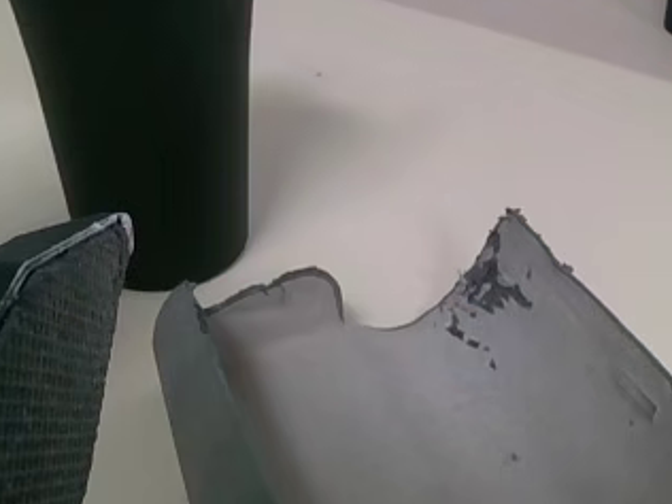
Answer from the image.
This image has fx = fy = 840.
I want to know how far the cup at (x=135, y=71) is from the camera. Answer in centimetres. Roughly is fine. Answer in a sentence.
Along the camera's viewing axis, the cup at (x=135, y=71) is 23 centimetres out.

I want to know how far the point at (x=526, y=494) is from the camera. Answer in centimetres. Roughly is fine. Answer in a sentence.
Along the camera's viewing axis, the point at (x=526, y=494) is 21 centimetres out.

I want to know how far the point at (x=524, y=430) is from the camera. Answer in centimetres. Roughly is fine. Answer in a sentence.
Along the camera's viewing axis, the point at (x=524, y=430) is 23 centimetres out.

I want to know how far the point at (x=513, y=311) is from the camera. Answer in centimetres. Roughly is fine. Answer in a sentence.
Along the camera's viewing axis, the point at (x=513, y=311) is 24 centimetres out.

I want to know how far the point at (x=286, y=256) is from the camera. Answer in centimetres. Roughly is fine. Answer in a sentence.
Along the camera's viewing axis, the point at (x=286, y=256) is 30 centimetres out.

I want to know how far the point at (x=354, y=428) is from the camera. Answer in centimetres. Roughly is fine. Answer in a sentence.
Along the camera's viewing axis, the point at (x=354, y=428) is 23 centimetres out.

What is the depth value of the point at (x=179, y=394), in centimetres? Roughly is fine. Answer in a sentence.
The point at (x=179, y=394) appears at a camera distance of 21 centimetres.

